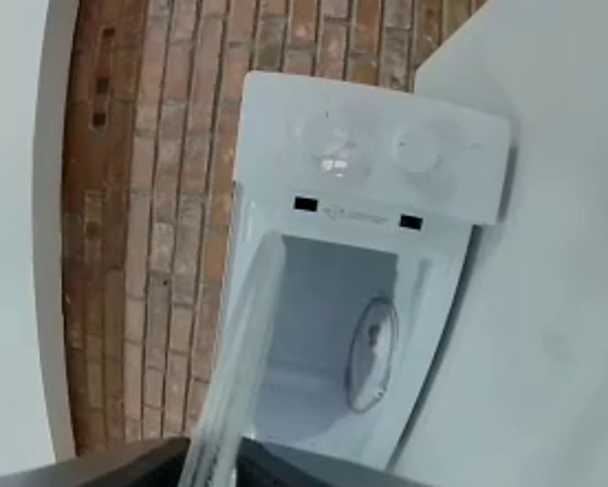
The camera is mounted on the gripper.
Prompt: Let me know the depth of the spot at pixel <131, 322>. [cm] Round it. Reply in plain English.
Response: In this image, the depth of the spot at pixel <131, 322> is roughly 68 centimeters.

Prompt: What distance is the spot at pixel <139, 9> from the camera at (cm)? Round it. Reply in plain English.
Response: From where the picture was taken, the spot at pixel <139, 9> is about 57 centimeters away.

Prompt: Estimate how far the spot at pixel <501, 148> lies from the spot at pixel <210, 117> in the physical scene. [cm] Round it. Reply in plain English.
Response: Going straight from the spot at pixel <210, 117> to the spot at pixel <501, 148> covers 50 centimeters.

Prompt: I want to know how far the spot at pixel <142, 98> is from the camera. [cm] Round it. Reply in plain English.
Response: The spot at pixel <142, 98> is at a depth of 60 centimeters.

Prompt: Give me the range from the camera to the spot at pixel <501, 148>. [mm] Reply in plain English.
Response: Relative to the camera, the spot at pixel <501, 148> sits at a depth of 301 millimeters.

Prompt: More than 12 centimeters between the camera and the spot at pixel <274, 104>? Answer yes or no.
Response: yes

